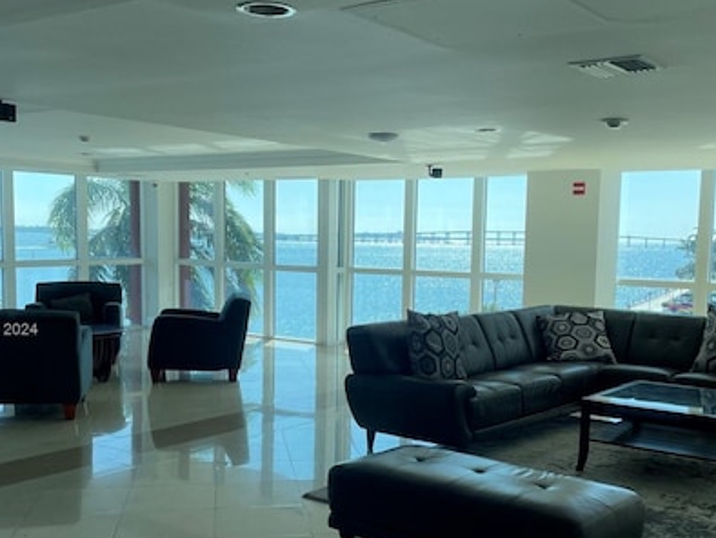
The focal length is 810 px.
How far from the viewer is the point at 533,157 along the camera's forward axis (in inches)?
299

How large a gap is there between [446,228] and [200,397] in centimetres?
437

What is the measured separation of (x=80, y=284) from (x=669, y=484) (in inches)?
276

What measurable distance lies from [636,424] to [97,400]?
4.52 metres

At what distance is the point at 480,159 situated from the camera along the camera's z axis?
7.99 meters

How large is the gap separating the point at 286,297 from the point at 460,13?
882cm

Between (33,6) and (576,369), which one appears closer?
(33,6)

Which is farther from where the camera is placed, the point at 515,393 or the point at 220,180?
the point at 220,180

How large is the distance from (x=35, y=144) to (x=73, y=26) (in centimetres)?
625

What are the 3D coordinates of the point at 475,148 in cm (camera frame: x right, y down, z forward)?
(101, -103, 704)

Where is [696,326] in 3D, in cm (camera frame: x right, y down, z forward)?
(287, 48, 673)

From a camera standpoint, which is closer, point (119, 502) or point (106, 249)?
point (119, 502)

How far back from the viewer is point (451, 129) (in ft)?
19.4

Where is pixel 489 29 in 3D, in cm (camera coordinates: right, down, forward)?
(50, -89, 309)

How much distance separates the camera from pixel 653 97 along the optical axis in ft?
14.2

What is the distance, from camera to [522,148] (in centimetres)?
689

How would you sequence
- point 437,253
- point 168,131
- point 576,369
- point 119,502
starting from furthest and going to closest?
1. point 437,253
2. point 168,131
3. point 576,369
4. point 119,502

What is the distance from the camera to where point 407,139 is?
6.52 meters

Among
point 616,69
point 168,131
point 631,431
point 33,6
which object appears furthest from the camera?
point 168,131

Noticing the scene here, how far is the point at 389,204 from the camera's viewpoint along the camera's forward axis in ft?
35.7

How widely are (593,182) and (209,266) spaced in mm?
6146

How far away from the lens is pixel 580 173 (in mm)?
8601

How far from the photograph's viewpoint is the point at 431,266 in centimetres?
1054
